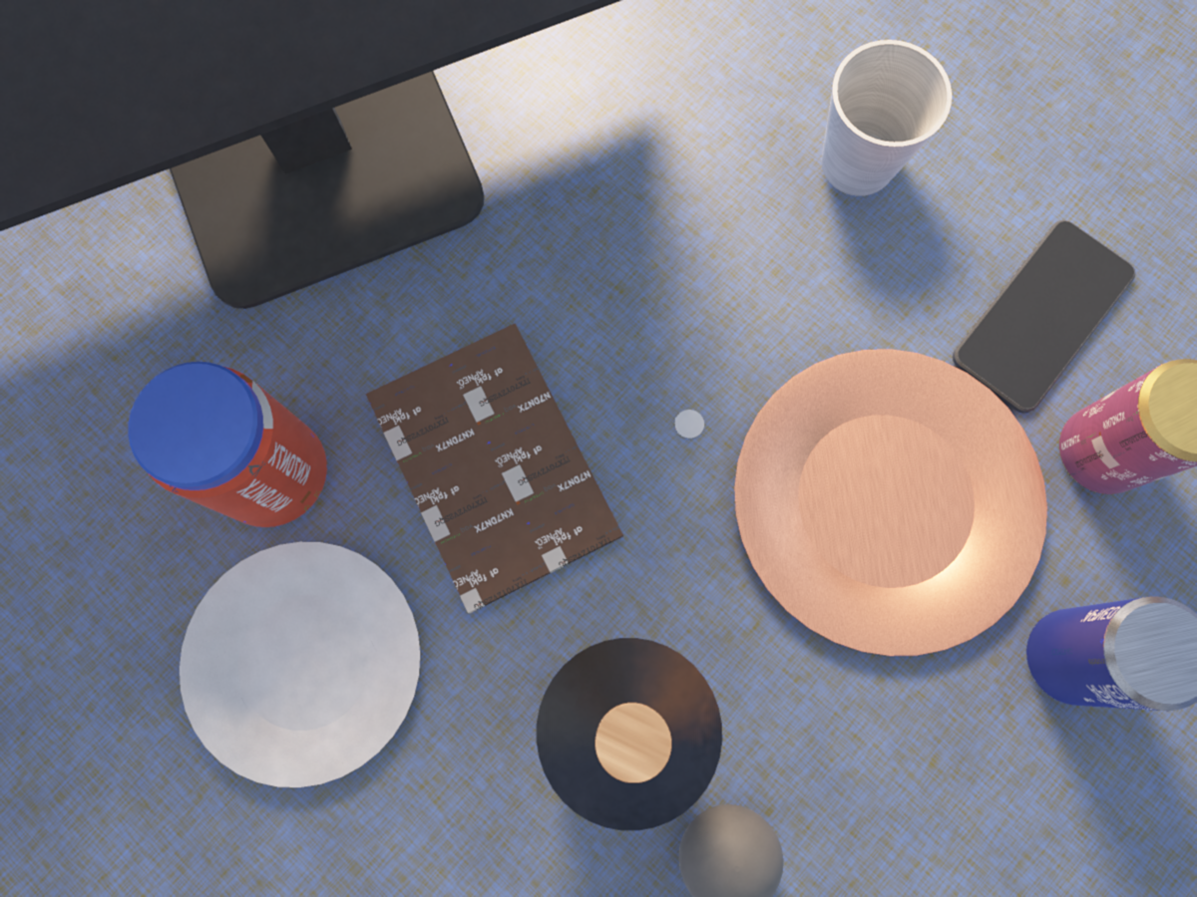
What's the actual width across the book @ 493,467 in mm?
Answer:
Roughly 121 mm.
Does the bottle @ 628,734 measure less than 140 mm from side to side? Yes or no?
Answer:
Yes.
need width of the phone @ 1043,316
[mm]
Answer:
Roughly 72 mm.
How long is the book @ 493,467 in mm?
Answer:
Roughly 178 mm.
